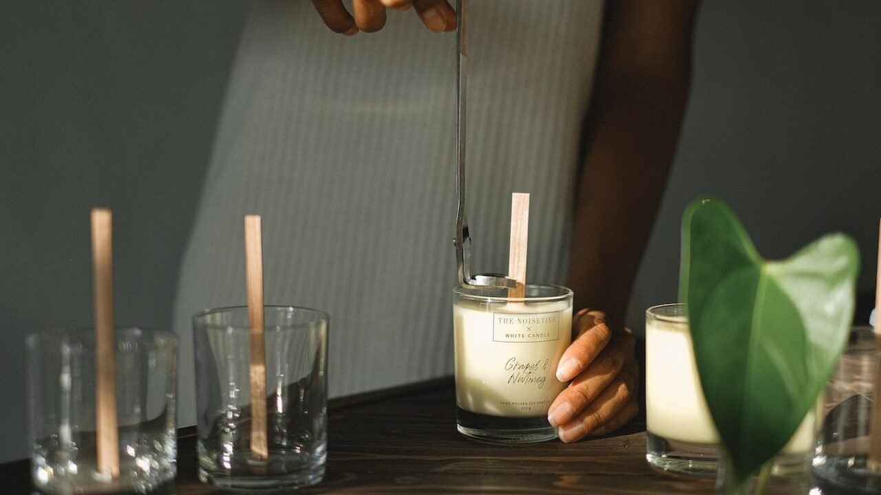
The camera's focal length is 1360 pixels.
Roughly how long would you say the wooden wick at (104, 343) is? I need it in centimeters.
13.9 cm.
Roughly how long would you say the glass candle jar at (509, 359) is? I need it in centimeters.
10.2 cm.
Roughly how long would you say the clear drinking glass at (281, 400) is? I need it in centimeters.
10.4 cm.
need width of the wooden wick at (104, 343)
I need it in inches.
0.4 in.
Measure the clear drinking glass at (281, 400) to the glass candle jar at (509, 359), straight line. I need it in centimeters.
16.1 cm.
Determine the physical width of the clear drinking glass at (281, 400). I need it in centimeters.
7.3 cm.
